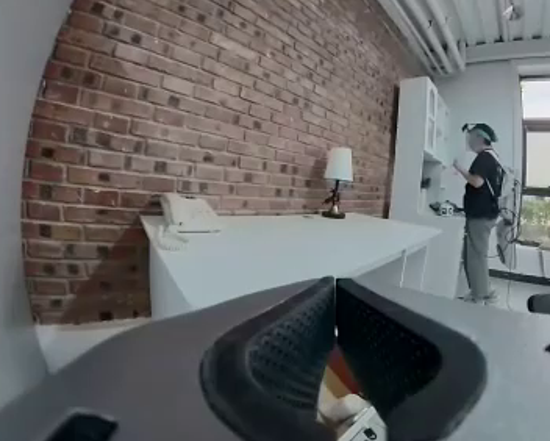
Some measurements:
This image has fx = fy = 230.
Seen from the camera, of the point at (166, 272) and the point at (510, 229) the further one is the point at (510, 229).
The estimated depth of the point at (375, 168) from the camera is 1.65 metres.
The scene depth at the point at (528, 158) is 1.74 metres.
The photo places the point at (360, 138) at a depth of 1.45 metres.
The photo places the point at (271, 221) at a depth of 1.01 metres.
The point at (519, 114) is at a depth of 1.57 metres.
